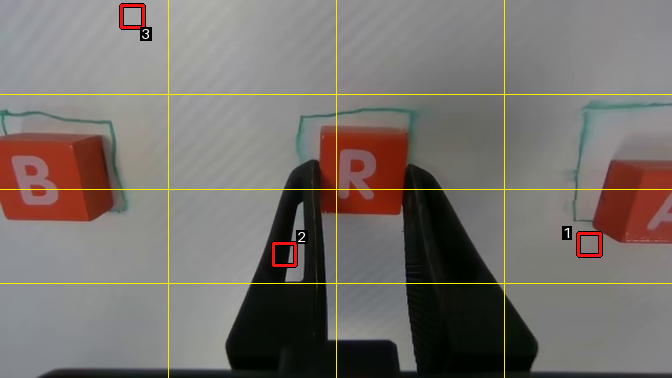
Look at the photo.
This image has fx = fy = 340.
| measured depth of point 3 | 114mm |
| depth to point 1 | 143mm |
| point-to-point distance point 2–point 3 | 96mm |
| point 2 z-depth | 92mm |
